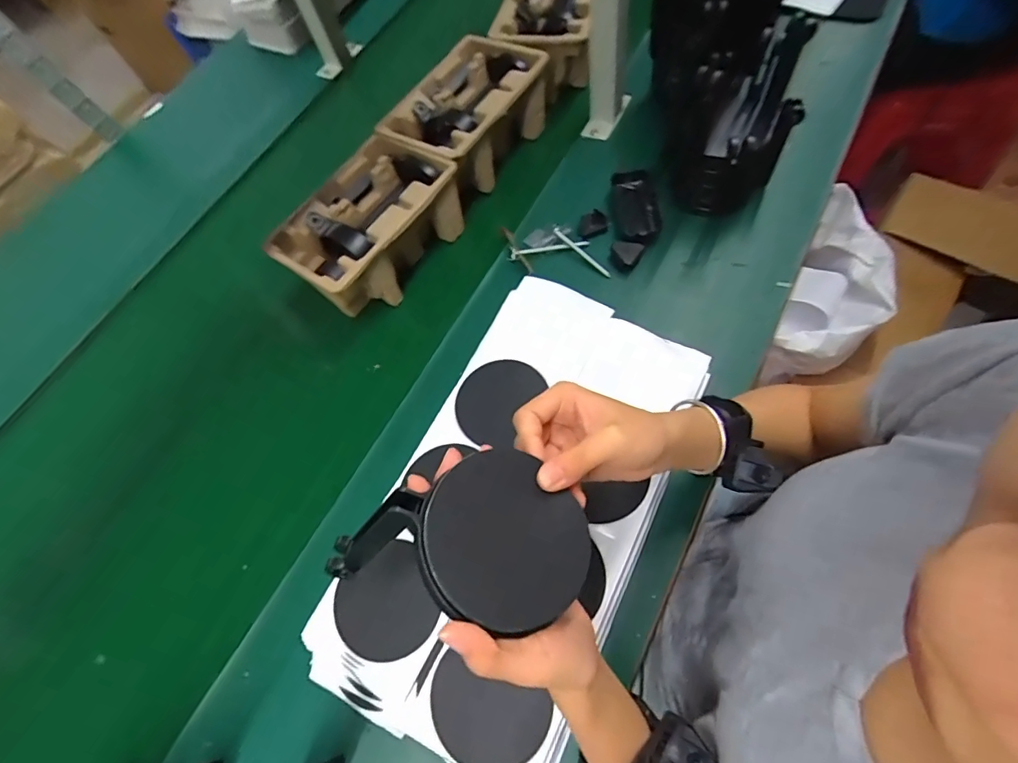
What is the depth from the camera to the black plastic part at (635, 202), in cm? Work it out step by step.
Opposite edges: (629, 171), (645, 244)
True span across the line of sight ≈ 9.7 cm
Span in the image = √((645 - 629)² + (244 - 171)²) = 75 px
Focal length ≈ 480 px
Depth = focal length · true span / span in the image = 480 · 9.7 / 75 = 62.1 cm
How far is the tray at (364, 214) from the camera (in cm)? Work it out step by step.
Opposite edges: (451, 160), (327, 299)
True span across the line of sight ≈ 24.2 cm
Span in the image = √((451 - 327)² + (299 - 160)²) = 186 px
Depth = focal length · true span / span in the image = 480 · 24.2 / 186 = 62.5 cm
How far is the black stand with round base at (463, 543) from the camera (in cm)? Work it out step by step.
Opposite edges: (382, 504), (585, 580)
True span across the line of sight ≈ 12.9 cm
Span in the image = √((585 - 382)² + (580 - 504)²) = 217 px
Depth = focal length · true span / span in the image = 480 · 12.9 / 217 = 28.5 cm
